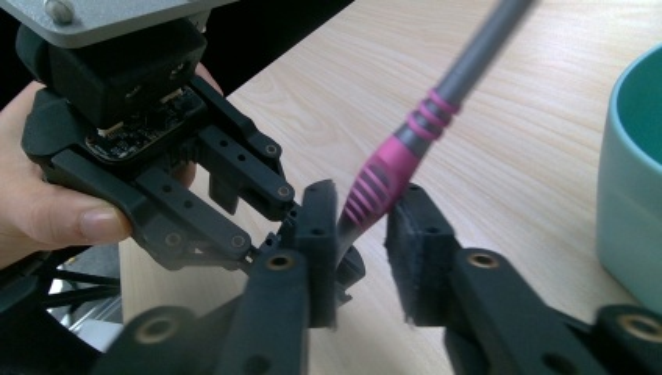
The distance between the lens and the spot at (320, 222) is 0.081 metres.
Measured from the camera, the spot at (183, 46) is 0.124 metres away.
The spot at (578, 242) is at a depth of 0.189 metres.
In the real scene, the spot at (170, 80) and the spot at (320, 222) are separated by 0.093 metres, point to point.
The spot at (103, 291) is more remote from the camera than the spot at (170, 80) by 1.124 metres.
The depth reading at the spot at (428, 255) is 0.076 metres.
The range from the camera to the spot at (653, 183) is 0.104 metres.
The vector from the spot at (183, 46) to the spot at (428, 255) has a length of 0.112 metres.
